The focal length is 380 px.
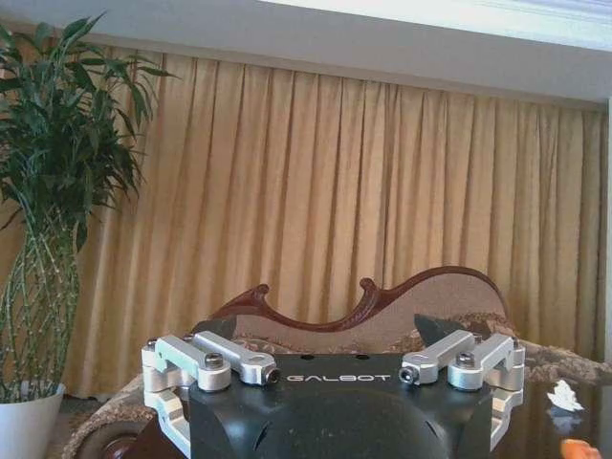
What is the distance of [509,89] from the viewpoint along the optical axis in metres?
2.575

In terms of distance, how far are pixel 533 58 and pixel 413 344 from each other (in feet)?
5.622

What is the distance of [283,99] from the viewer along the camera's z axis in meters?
2.579

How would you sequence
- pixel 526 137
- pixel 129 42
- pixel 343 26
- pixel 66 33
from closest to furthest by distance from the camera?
pixel 66 33, pixel 343 26, pixel 129 42, pixel 526 137

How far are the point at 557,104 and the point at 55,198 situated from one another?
3.269 meters

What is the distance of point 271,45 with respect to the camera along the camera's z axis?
2215mm

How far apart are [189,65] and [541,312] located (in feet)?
9.749

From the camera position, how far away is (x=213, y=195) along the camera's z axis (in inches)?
98.07

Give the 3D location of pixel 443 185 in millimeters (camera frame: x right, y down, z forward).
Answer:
(963, -350, 2672)

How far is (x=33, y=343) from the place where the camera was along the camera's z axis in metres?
1.821

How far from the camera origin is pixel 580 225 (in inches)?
107.93

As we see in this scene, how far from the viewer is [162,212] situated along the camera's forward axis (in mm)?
2447

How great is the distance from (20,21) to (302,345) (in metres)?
2.455

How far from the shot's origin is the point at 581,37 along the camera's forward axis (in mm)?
1939

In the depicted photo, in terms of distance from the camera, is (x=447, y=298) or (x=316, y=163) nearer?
(x=447, y=298)

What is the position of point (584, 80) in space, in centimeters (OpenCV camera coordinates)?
(168.3, -93.3, 227.2)

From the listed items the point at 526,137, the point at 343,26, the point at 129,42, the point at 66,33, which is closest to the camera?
the point at 66,33

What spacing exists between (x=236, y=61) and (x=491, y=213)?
2067 mm

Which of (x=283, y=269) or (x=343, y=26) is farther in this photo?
(x=283, y=269)

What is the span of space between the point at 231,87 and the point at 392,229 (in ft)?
4.783

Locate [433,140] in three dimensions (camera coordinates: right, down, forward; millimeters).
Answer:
(907, -679, 2708)

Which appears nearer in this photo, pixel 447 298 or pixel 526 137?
pixel 447 298

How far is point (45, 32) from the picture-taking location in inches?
58.19
